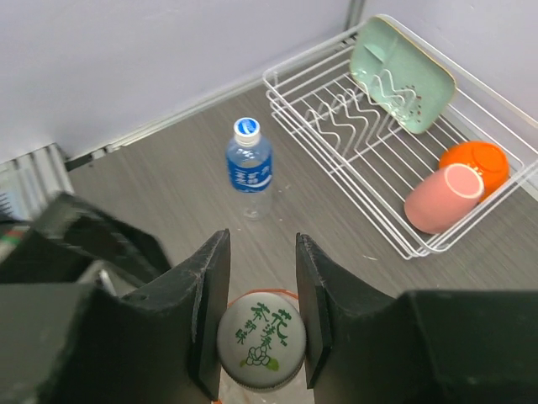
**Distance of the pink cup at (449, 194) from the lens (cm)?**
Approximately 45.7cm

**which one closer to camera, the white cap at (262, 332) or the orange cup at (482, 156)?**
The white cap

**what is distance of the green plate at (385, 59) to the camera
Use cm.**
Approximately 61.9cm

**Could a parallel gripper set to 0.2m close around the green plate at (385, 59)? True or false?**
True

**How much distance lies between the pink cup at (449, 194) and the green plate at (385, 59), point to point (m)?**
Approximately 0.306m

